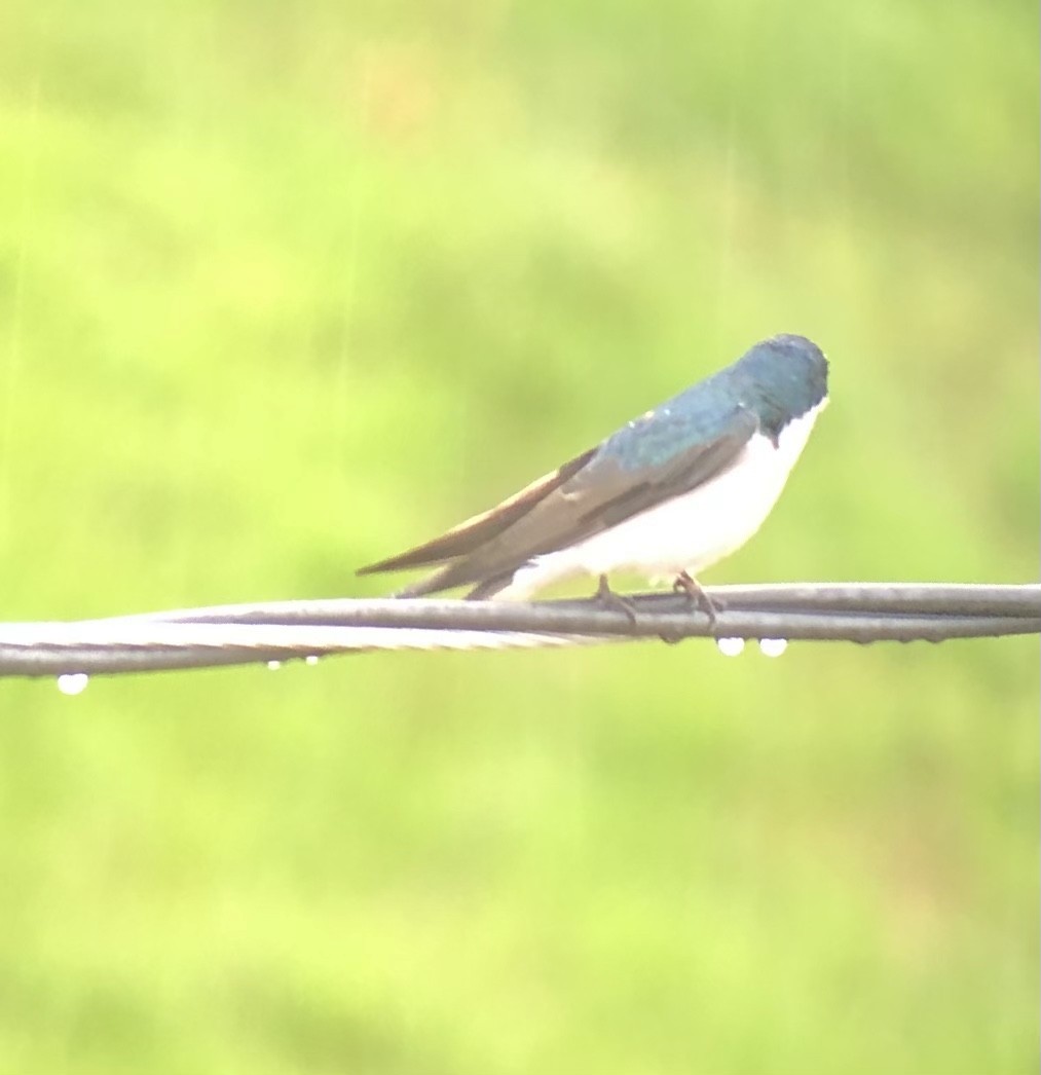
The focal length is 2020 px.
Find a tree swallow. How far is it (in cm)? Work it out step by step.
Location: (645, 487)
Edges: (400, 593), (826, 394)
Size in pixels = √((826 − 400)² + (593 − 394)²) = 470 px
Physical size ≈ 12.0 cm
Depth = focal length × physical size ÷ size in pixels = 2020 × 12.0 ÷ 470 = 51.6 cm
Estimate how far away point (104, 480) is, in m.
0.710
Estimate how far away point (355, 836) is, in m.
0.707
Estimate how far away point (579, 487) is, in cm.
50.6
